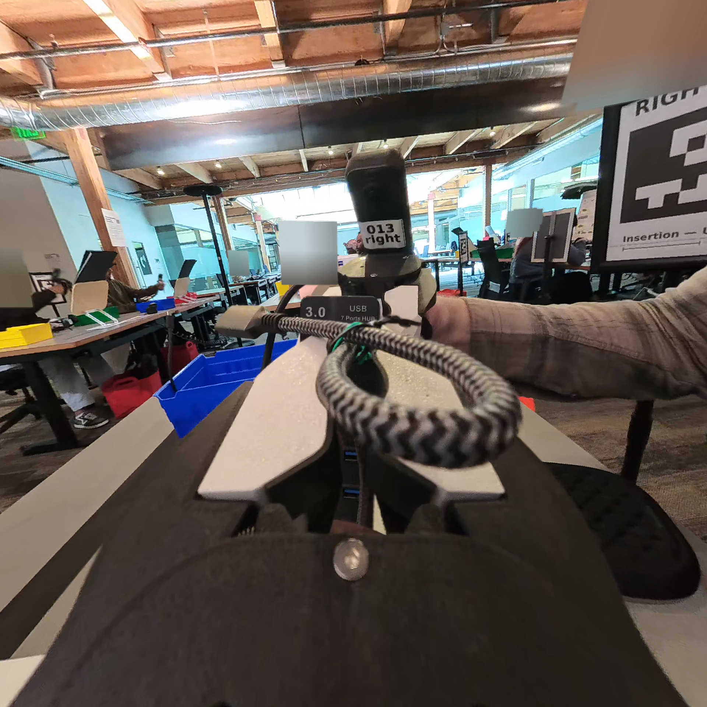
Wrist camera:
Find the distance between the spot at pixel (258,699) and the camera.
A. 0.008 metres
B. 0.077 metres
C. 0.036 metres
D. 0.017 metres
C
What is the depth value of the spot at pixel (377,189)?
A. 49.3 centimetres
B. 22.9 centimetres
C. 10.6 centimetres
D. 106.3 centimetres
B
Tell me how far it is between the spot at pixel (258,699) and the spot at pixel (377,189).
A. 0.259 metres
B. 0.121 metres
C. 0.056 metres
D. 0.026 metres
A
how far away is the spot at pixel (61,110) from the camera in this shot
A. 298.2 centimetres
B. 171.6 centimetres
A
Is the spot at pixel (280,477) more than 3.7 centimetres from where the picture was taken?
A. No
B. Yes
B
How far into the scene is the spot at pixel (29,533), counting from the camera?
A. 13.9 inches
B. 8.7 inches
A
